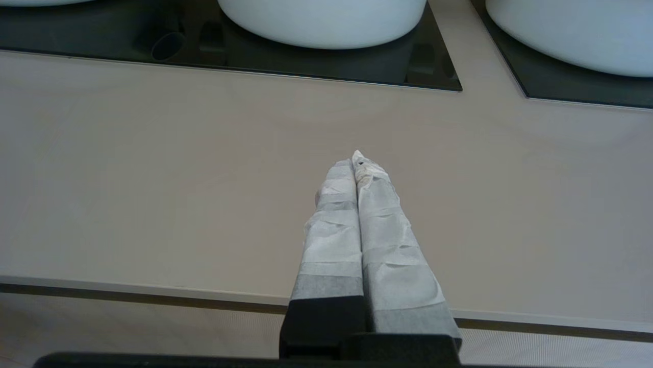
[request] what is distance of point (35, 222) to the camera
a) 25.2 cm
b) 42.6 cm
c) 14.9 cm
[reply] a)
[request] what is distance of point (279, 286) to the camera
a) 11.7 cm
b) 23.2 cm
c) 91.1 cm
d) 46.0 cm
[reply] b)
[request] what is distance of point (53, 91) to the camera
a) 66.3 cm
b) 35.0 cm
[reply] b)
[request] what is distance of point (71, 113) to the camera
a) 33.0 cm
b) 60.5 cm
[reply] a)
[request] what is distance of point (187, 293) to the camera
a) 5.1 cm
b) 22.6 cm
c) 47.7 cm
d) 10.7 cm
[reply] b)
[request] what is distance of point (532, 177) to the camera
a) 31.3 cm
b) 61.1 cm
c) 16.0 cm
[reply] a)
